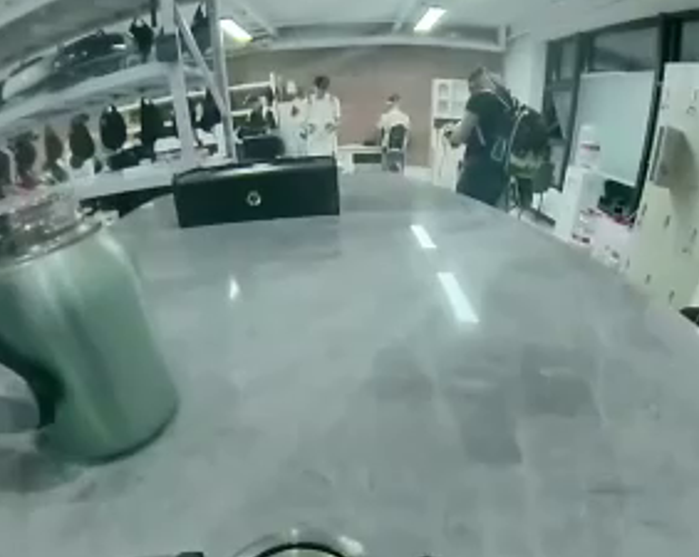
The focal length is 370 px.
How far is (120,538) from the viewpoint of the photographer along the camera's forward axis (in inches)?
4.14

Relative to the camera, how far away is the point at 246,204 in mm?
565

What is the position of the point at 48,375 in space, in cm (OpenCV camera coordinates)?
(-13.0, 3.5, 12.8)

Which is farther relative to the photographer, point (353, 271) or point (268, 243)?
point (268, 243)

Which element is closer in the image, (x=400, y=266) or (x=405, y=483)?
(x=405, y=483)

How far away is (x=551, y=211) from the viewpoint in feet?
17.148

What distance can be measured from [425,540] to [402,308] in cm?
19.2

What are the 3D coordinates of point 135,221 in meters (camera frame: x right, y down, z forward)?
(-0.416, -0.129, 0.685)

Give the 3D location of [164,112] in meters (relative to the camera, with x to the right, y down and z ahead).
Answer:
(-1.029, -1.010, 2.035)

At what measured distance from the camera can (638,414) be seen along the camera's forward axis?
176 millimetres

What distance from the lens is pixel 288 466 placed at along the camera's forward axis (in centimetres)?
14.6

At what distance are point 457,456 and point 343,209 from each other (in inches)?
20.27

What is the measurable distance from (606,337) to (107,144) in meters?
2.568

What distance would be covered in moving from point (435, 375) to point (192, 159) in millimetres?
1560

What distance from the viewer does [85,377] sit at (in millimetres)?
135

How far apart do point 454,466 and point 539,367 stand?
104 millimetres

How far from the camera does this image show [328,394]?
0.193 meters

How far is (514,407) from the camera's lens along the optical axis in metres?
0.183

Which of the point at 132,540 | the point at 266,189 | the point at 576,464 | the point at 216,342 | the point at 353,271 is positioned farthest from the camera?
the point at 266,189

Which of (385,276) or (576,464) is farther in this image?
(385,276)

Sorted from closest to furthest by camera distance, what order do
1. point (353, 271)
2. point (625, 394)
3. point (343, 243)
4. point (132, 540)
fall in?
point (132, 540) < point (625, 394) < point (353, 271) < point (343, 243)

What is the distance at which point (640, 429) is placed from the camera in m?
0.165

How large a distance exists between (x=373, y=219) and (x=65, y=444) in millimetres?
480
